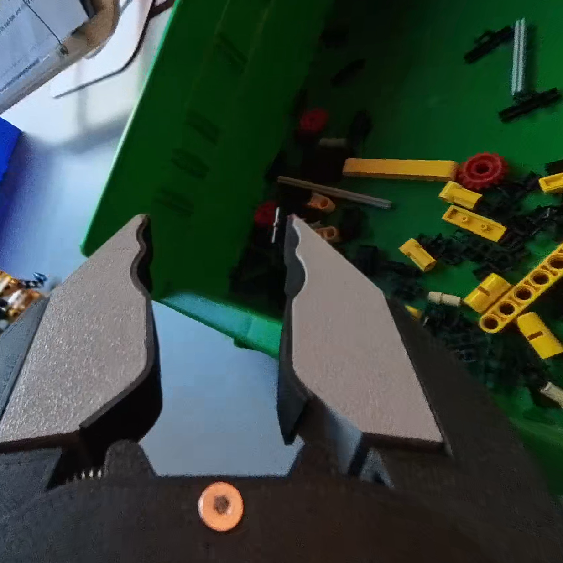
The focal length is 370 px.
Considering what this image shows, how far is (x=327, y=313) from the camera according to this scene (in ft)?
0.303

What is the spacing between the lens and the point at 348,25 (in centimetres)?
24.1

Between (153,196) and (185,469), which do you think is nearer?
(153,196)

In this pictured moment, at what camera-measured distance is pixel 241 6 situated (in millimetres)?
196

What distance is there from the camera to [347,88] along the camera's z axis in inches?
9.05

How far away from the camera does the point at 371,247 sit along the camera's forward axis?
0.639 feet

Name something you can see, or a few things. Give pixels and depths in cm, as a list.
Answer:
- long yellow holed beam (545, 273): 16.0 cm

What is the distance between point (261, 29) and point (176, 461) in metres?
0.270

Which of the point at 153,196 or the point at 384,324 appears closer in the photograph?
the point at 384,324

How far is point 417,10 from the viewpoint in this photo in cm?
21.8

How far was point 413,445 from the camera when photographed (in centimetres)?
6.9

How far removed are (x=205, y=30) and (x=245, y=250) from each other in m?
0.128

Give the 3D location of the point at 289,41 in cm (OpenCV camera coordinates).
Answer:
(0.3, -15.5, 22.9)

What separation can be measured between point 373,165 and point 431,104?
0.141ft

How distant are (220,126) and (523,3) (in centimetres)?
15.8

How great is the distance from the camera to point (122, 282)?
0.091m

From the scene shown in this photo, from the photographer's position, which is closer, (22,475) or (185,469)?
(22,475)

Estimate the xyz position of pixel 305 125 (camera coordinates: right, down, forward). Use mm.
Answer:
(13, -99, 229)
